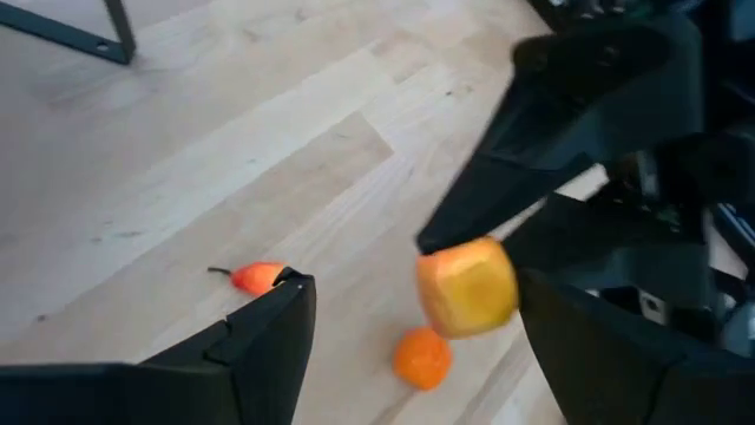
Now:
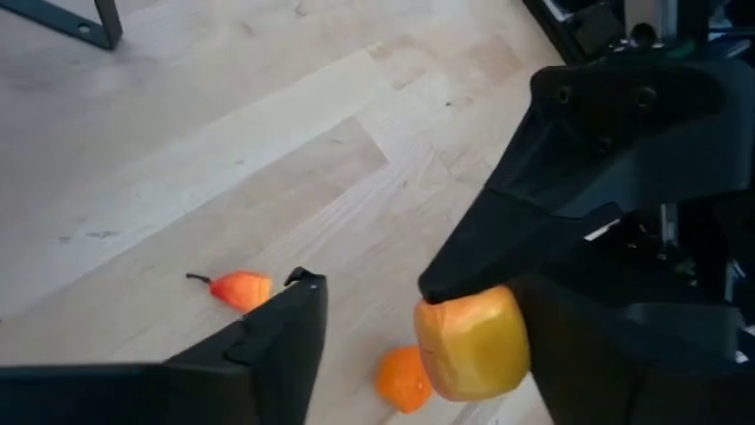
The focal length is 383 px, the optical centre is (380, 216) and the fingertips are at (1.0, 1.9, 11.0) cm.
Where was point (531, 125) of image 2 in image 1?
[512, 95]
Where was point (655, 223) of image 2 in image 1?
[636, 178]
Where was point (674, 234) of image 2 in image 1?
[655, 186]
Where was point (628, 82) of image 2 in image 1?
[593, 43]
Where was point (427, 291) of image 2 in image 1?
[423, 247]
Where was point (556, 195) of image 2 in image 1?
[534, 151]
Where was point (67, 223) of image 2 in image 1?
[94, 226]
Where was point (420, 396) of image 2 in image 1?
[438, 373]
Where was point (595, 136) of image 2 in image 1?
[569, 97]
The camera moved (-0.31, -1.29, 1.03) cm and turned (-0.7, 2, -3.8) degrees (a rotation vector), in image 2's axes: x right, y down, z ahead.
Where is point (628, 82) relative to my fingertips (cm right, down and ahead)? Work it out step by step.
Match in image 1: (593, 43)
Lens distortion: small
With the camera's turn undone = (593, 43) rotated by (0.7, -2, 3.8) degrees = (588, 55)
Shift in x = 588 - 628 = -40 px
Pixels from centre = 588 - 380 = 208 px
Depth = (focal length * move right - pixels from centre * move ahead) / shift = (383 * (-0.31) - 208 * 1.03) / (-40) = (-118.73 - 214.24) / (-40) = -332.97 / (-40) = 8.3 cm
Right of the camera = (x - centre x) * depth / focal length = (628 - 380) * 8.3 / 383 = 5.4 cm
Down from the camera = (y - centre y) * depth / focal length = (82 - 216) * 8.3 / 383 = -2.9 cm
Offset = (right, down, depth) - fingertips = (5.4, -2.9, 8.3) - (1.0, 1.9, 11.0) = (4.4, -4.8, -2.7) cm
Between the fingers? no
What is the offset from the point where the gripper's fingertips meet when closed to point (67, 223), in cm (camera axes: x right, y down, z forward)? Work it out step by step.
Match in image 1: (94, 226)
Lens distortion: small
With the camera's turn undone = (94, 226) rotated by (0.7, -2, 3.8) degrees = (73, 202)
Shift in y = 202 - 223 = -21 px
Pixels from centre = 202 - 216 = -14 px
Depth = (focal length * move down - pixels from centre * move ahead) / shift = (383 * (-1.29) - (-14) * 1.03) / (-21) = (-494.07 - (-14.42)) / (-21) = -479.65 / (-21) = 22.8 cm
Right of the camera ≈ -18.9 cm
Down from the camera ≈ 0.4 cm
Offset = (right, down, depth) - fingertips = (-18.9, 0.4, 22.8) - (1.0, 1.9, 11.0) = (-19.9, -1.5, 11.8) cm
Between the fingers? no
